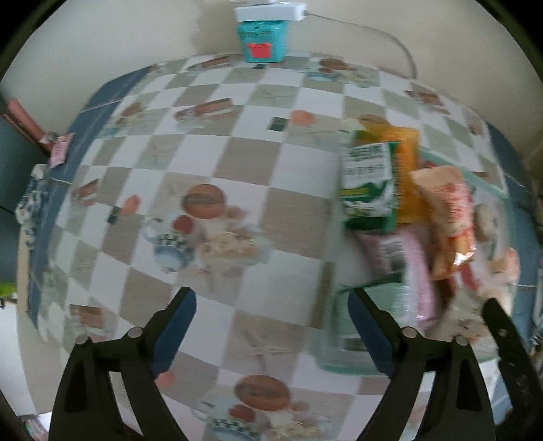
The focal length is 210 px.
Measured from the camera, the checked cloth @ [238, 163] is 222 mm away.
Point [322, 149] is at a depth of 220 mm.
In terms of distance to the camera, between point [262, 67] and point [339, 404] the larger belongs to point [262, 67].
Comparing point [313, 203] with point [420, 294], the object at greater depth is point [313, 203].
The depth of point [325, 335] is 157 mm.
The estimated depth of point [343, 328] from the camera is 143 mm.
